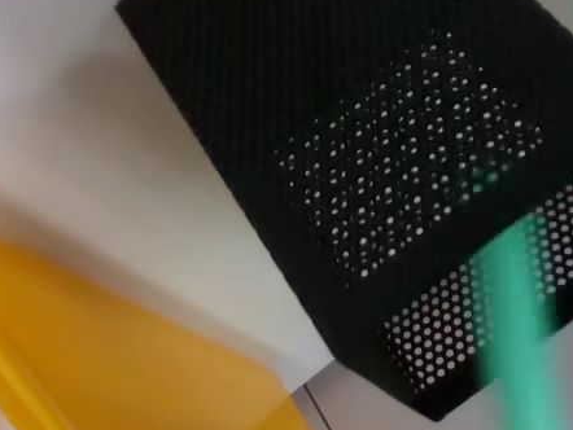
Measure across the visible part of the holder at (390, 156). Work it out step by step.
True span ≈ 7.0 cm
Edge pixels: (254, 227), (545, 10)
Span in pixels = √((545 - 254)² + (227 - 10)²) = 363 px
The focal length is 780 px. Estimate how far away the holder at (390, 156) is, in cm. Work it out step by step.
Distance from the camera = focal length · true span / span in pixels = 780 · 7.0 / 363 = 15.0 cm
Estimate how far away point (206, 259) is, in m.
0.28
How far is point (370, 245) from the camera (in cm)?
14.4
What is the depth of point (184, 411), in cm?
23.0
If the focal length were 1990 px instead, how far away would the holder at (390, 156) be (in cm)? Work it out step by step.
Distance from the camera = focal length · true span / span in pixels = 1990 · 7.0 / 363 = 38.4 cm
